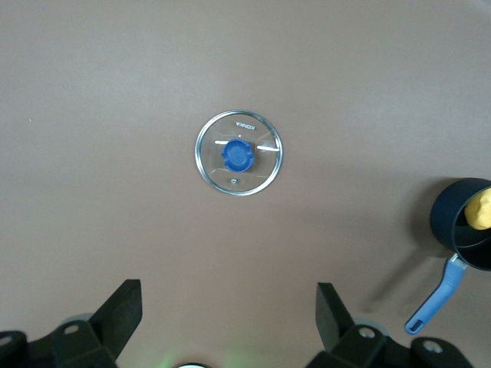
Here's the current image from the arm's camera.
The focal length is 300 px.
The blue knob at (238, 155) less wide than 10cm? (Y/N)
Y
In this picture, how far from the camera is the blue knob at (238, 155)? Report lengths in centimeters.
54.6
